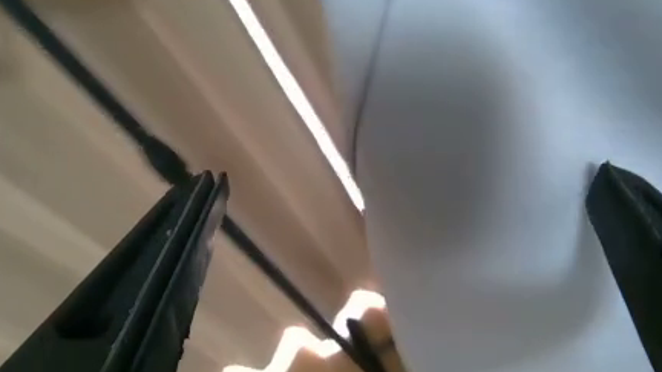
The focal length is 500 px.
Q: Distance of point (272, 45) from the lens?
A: The depth is 74 centimeters.
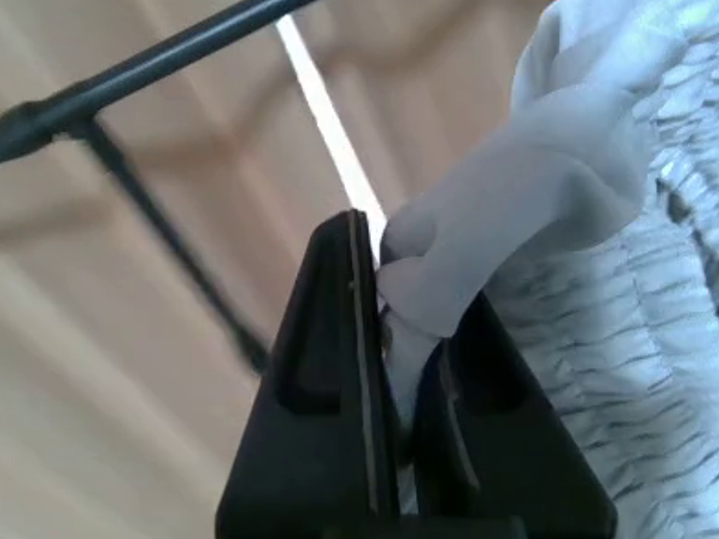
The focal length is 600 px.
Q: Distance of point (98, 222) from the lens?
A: The depth is 72 centimeters.
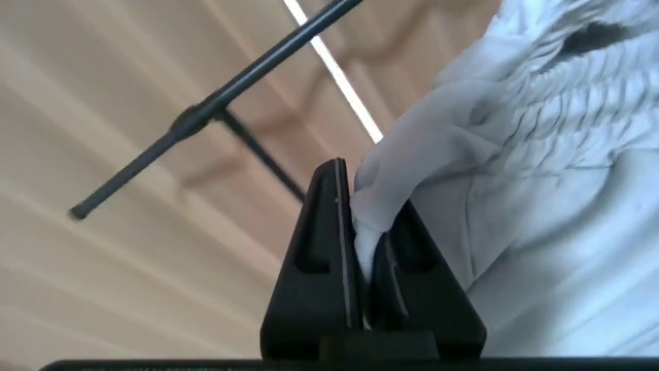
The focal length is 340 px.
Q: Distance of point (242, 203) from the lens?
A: The depth is 81 centimeters.
